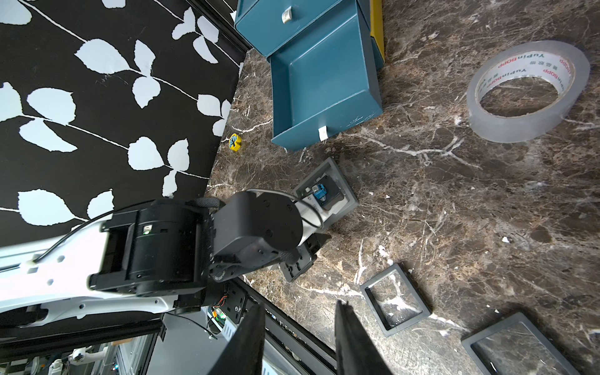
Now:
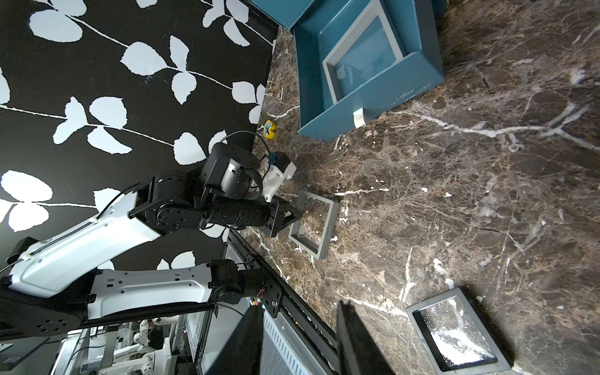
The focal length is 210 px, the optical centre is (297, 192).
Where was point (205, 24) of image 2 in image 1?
[175, 37]
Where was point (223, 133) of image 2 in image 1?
[185, 142]
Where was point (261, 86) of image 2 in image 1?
[226, 102]
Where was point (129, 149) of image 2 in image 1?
[74, 148]
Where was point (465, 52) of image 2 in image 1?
[396, 96]
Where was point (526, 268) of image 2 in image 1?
[437, 244]
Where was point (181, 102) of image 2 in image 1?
[141, 106]
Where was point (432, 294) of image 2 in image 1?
[378, 273]
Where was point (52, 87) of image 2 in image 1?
out of view
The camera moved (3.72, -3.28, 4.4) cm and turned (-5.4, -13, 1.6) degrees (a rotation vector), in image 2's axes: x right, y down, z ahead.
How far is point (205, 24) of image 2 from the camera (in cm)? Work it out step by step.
In image 1: (175, 37)
Lens distortion: small, but non-square pixels can throw off triangulation
Depth by eye ~ 65.3 cm
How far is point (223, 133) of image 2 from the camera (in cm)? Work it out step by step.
In image 1: (185, 142)
Lens distortion: small
Without the rotation = (185, 142) rotated by (5.4, 13, -1.6) degrees = (237, 128)
Shift in x = 237 - 223 = 14 px
Pixels from centre = 237 - 297 = -60 px
Depth = (focal length * move right - pixels from centre * move ahead) / shift = (210 * 3.72 - (-60) * 4.4) / 14 = (781.2 - (-264)) / 14 = 1045.2 / 14 = 74.7 cm
